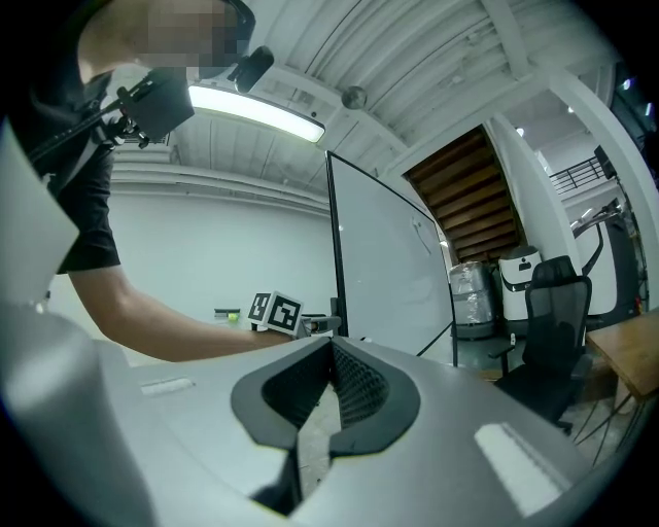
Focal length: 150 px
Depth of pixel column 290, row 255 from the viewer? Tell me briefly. Maybe 87.9 inches.
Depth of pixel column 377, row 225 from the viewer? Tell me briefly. Maybe 24.4 inches.
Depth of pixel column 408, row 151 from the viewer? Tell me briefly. Maybe 57.7 inches.
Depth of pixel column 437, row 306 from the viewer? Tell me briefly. Maybe 32.8 inches.
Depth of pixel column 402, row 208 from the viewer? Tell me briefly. Maybe 33.0 inches.
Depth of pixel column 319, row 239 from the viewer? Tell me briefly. Maybe 101.9 inches.
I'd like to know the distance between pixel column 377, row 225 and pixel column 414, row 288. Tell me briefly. I'd say 13.9 inches.
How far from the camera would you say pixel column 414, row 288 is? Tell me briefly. I'd say 27.1 inches.
